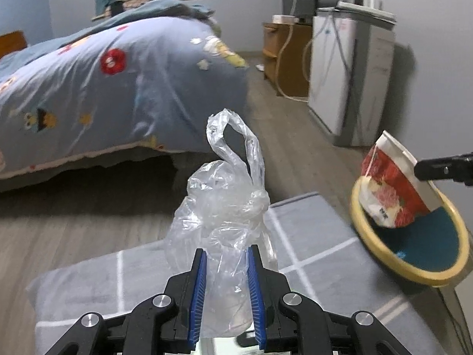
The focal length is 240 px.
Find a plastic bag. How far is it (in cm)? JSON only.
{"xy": [218, 217], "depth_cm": 12.9}
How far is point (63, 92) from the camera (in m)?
0.523
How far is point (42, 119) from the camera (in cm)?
55.3
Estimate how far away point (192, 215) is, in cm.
13.2
